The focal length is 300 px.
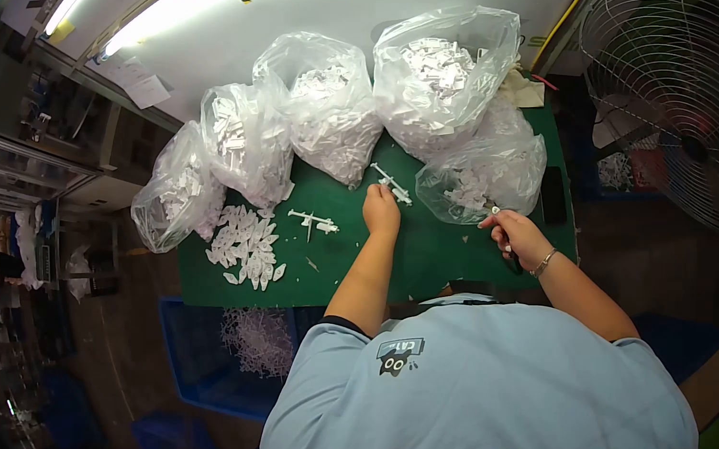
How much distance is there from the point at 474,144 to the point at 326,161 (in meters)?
0.346

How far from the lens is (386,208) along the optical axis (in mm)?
572

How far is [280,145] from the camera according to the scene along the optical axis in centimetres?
67.2

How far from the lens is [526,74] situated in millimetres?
669

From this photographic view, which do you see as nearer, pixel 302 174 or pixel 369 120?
pixel 369 120

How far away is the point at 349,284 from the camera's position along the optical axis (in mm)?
479

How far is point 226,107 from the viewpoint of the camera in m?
0.616

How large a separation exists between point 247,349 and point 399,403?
5.129 feet

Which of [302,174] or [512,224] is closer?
[512,224]

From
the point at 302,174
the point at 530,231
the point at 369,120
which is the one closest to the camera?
the point at 530,231

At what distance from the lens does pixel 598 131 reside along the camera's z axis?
1040 millimetres

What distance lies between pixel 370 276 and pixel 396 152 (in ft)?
1.194

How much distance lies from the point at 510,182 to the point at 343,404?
0.553 metres

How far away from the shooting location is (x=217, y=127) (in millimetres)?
634

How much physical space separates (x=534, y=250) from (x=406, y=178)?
0.370m

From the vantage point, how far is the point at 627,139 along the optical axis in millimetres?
621

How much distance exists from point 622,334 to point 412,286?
48.6 centimetres

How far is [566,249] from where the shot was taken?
0.607 metres

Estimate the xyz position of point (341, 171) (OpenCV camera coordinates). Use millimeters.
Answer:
(-44, -126, 699)

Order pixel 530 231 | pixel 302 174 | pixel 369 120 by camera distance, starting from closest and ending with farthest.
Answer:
pixel 530 231, pixel 369 120, pixel 302 174

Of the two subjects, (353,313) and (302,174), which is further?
(302,174)

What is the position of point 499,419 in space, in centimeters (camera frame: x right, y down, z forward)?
(10.5, 15.8, 17.7)

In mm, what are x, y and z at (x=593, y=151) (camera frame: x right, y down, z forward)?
(1119, -363, 1058)
